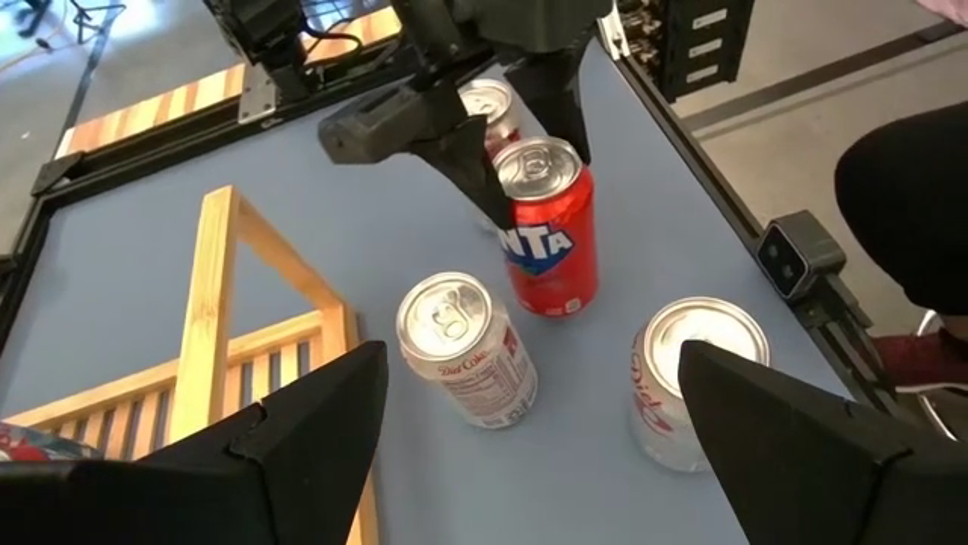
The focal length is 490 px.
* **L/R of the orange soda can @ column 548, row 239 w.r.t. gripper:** Right.
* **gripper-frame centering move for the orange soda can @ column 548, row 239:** 1.0 in right, then 1.0 in down.
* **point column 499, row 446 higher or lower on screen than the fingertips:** Lower.
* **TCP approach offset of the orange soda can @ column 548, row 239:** 7.7 in.
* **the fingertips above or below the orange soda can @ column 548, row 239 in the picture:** Below.
